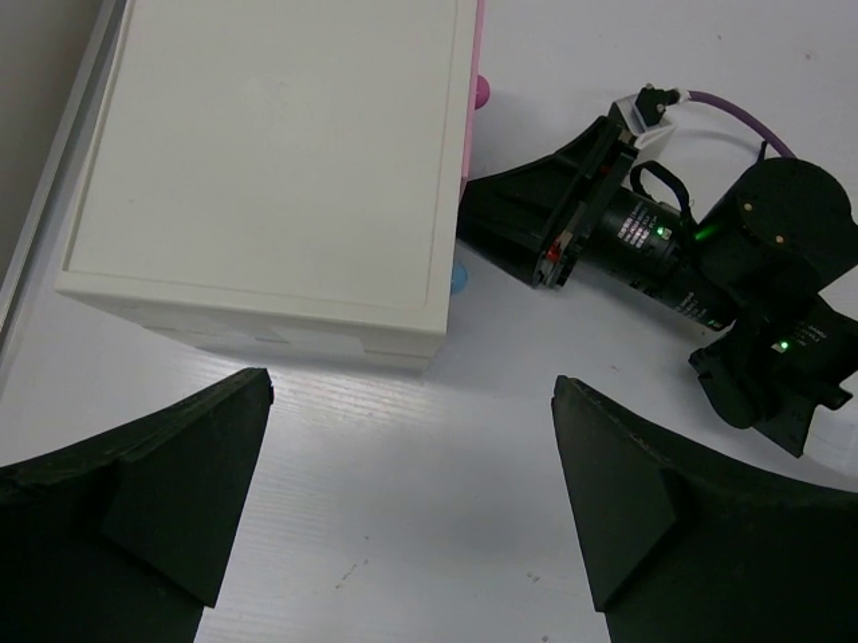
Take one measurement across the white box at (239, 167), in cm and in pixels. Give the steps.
Actual size ≈ 15.7 cm
Opposite edges: (90, 155), (459, 185)
Size in pixels = √((459 - 90)² + (185 - 155)²) = 370 px
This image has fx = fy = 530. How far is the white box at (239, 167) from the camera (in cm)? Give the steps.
Distance = focal length × actual size / size in pixels = 530 × 15.7 / 370 = 22.5 cm
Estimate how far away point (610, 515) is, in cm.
10.2
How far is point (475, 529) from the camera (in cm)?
36.7
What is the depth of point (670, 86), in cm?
44.9
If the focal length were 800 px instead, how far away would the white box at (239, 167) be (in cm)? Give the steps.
Distance = focal length × actual size / size in pixels = 800 × 15.7 / 370 = 33.9 cm
